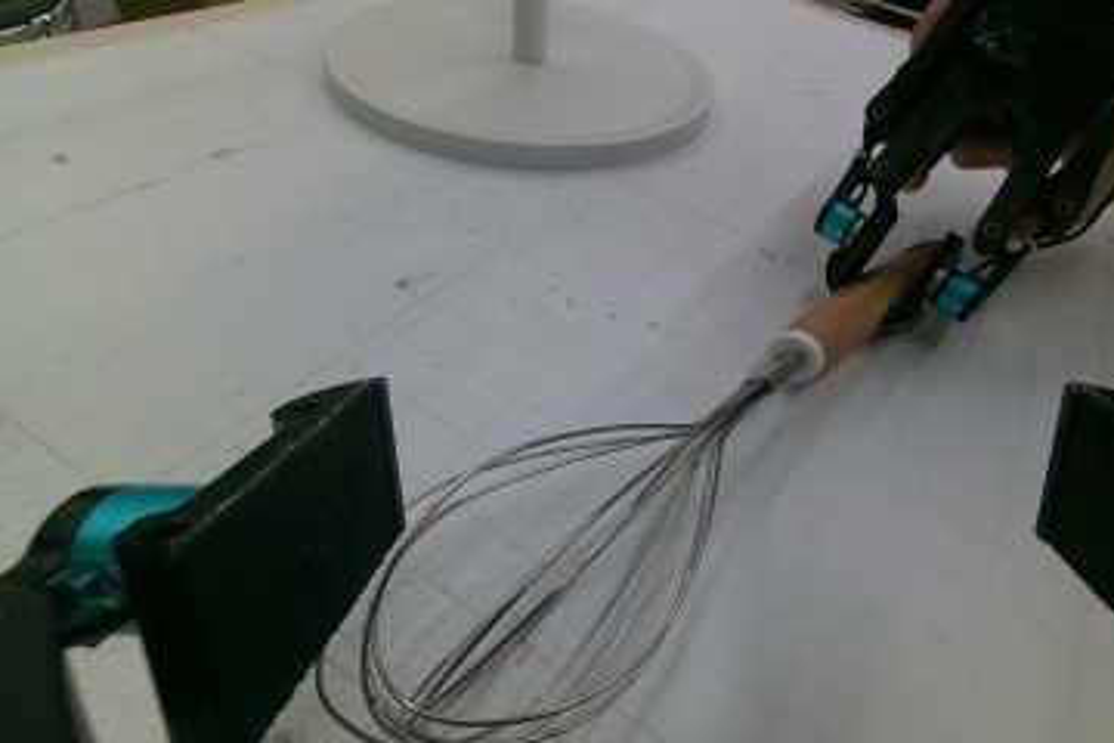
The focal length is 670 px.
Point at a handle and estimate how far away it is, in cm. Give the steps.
Pixel: (827, 332)
Edges: (846, 286), (874, 330)
Size in pixels = sqrt((874 - 846)^2 + (330 - 286)^2) = 52 px
Real size: about 1.8 cm
Distance = focal length * real size / size in pixels = 670 * 1.8 / 52 = 23.2 cm
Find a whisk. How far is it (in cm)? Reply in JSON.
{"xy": [539, 648], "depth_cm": 15.2}
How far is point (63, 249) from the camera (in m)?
0.223
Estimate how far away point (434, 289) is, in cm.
23.7
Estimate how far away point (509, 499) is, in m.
0.179
